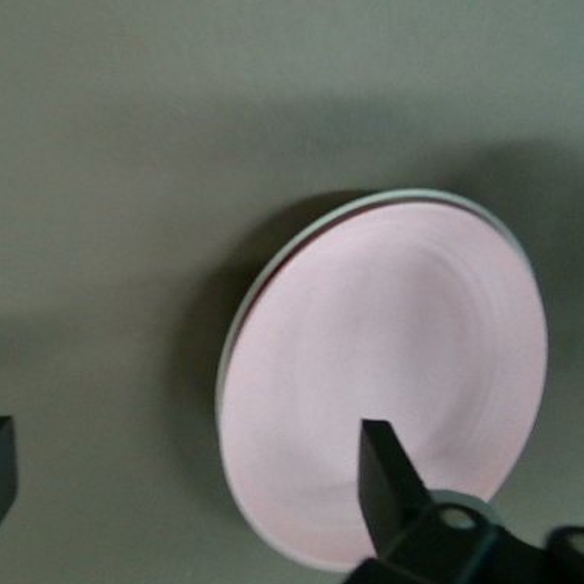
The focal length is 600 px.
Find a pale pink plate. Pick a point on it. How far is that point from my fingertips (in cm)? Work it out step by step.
Where the fingertips would meet: pixel (186, 456), depth: about 16.4 cm
Pale pink plate: pixel (396, 314), depth: about 31.6 cm
Forward = object depth - fingertip depth = 31.6 - 16.4 = 15.2 cm
Right of the fingertips: about 10.1 cm
Down from the fingertips: about -1.7 cm
Total distance = sqrt(forward^2 + right^2 + down^2) = sqrt(15.2^2 + 10.1^2 + (-1.7)^2) = 18.3 cm
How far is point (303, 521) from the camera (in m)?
0.31
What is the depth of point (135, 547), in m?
0.32
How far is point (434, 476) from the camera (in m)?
0.34
